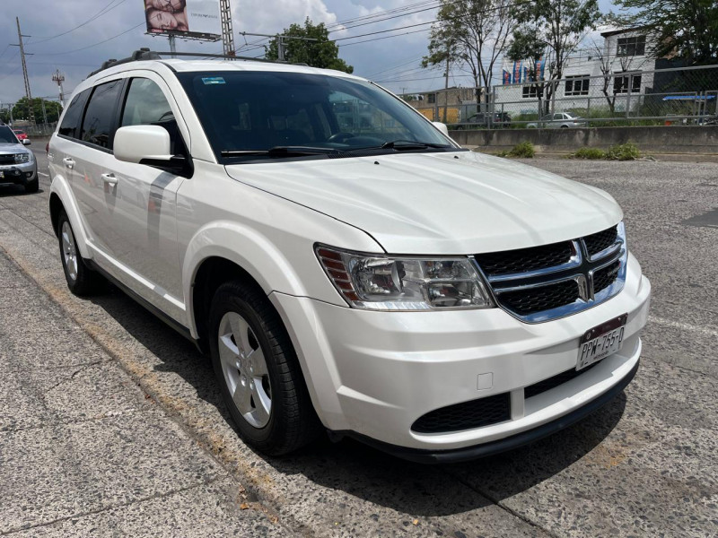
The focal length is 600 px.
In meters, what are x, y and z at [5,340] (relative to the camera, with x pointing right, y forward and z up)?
(-2.50, 4.25, -0.51)

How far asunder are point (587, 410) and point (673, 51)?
3384 cm

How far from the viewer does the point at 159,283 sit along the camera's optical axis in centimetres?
341

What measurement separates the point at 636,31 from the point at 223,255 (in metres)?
35.6

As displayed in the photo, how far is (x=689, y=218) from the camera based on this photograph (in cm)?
761

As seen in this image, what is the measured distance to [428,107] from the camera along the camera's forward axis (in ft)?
74.1

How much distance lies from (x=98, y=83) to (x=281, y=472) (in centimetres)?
354

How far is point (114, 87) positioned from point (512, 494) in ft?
12.1

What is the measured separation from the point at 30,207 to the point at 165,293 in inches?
376

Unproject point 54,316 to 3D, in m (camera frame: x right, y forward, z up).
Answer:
(-2.42, 4.77, -0.37)

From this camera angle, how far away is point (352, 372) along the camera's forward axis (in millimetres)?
2127

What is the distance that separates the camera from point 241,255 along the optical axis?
8.13 ft

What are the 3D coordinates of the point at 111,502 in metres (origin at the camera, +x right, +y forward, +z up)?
(-1.00, 2.42, -0.94)

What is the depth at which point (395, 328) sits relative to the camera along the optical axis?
2.02 m

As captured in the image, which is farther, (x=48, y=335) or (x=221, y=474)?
(x=48, y=335)

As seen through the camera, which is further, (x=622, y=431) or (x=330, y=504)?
(x=622, y=431)

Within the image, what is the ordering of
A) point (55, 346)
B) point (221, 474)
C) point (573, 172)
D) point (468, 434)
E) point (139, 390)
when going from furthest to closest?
1. point (573, 172)
2. point (55, 346)
3. point (139, 390)
4. point (221, 474)
5. point (468, 434)

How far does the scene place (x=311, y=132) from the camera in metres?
3.36

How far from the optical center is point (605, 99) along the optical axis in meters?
16.9

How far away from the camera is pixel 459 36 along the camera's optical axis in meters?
40.0

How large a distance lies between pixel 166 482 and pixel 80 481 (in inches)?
14.8

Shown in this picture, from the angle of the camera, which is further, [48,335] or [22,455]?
[48,335]

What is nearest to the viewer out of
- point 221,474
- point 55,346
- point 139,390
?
point 221,474
